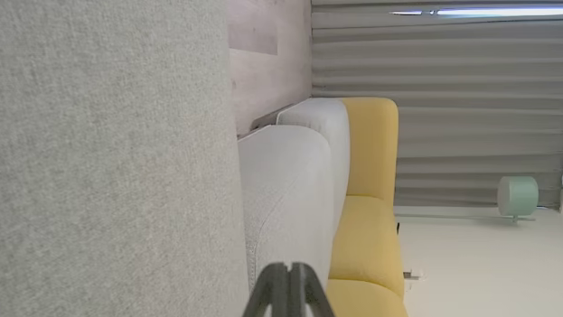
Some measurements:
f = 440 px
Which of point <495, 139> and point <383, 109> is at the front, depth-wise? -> point <383, 109>
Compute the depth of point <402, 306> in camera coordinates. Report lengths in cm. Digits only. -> 158
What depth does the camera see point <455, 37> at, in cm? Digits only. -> 343
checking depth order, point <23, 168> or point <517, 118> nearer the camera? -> point <23, 168>
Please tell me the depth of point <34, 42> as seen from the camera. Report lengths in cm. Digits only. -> 15
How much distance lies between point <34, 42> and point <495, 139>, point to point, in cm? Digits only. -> 378
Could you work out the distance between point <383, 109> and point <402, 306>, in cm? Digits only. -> 148
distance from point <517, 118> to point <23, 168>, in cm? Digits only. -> 381
